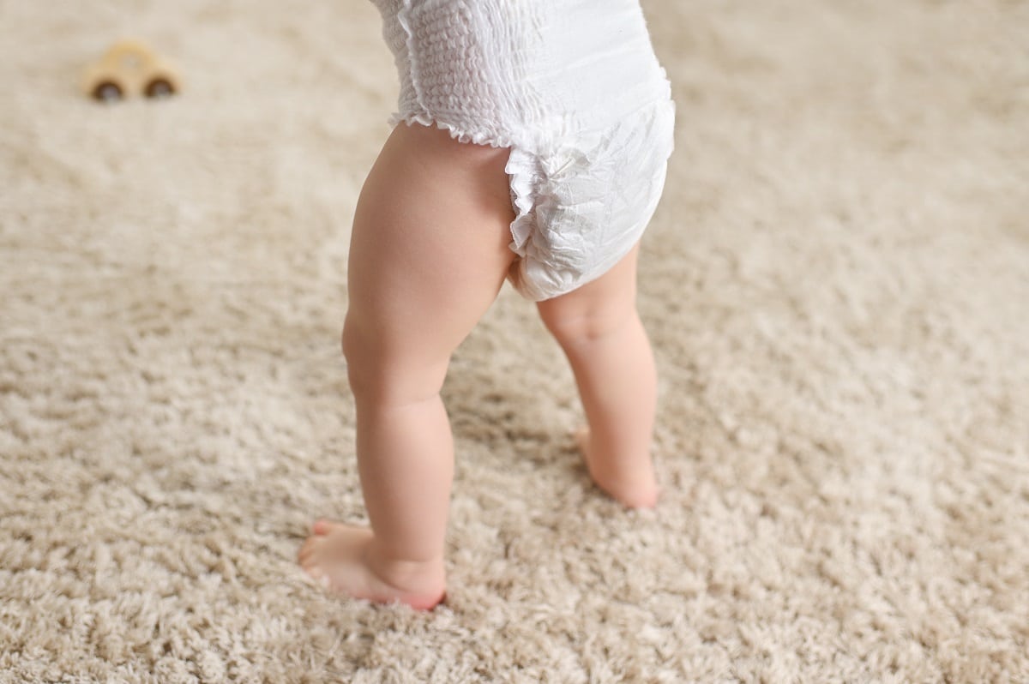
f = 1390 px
Operator: Hey, how wide's the wooden toy car?
A) 14cm
B) 6cm
C) 9cm
Robot: B
Operator: Along its longest axis, how long is the wooden toy car?
A) 18cm
B) 9cm
Robot: B
